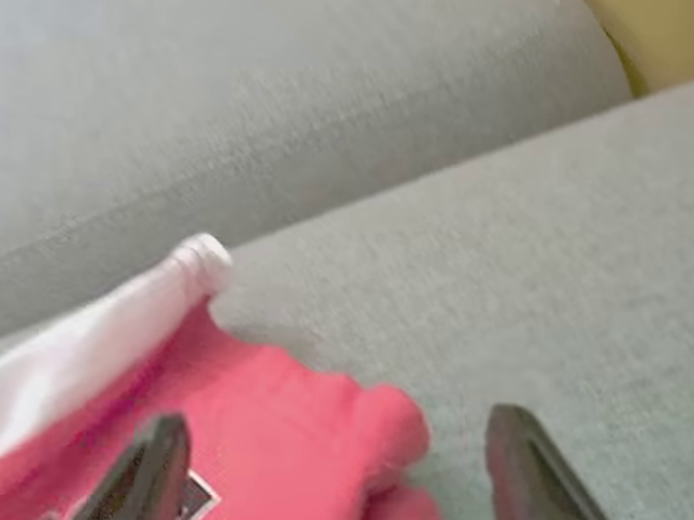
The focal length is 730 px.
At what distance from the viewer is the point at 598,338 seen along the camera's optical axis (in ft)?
0.615

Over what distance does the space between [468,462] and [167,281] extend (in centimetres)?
9.7

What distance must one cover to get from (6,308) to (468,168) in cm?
26.8

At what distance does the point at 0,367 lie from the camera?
18.7 centimetres

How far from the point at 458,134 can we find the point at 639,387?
261mm

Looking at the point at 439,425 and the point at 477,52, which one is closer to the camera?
the point at 439,425

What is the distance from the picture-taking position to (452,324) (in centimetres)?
20.7

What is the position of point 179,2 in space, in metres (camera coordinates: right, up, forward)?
(-0.112, 0.169, 0.515)

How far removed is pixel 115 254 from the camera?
1.334 ft

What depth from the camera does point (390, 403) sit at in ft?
0.506

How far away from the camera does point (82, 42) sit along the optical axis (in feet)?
1.660

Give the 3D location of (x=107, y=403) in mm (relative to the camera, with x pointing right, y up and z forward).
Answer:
(-65, -39, 193)

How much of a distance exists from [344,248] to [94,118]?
0.813ft

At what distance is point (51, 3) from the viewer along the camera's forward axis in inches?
22.93

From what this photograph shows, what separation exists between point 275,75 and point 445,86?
9.4 cm

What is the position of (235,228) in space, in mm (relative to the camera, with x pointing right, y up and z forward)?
(-61, 17, 410)

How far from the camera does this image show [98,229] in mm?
406

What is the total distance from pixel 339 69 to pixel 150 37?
0.455 feet

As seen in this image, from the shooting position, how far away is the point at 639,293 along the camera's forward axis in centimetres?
19.8
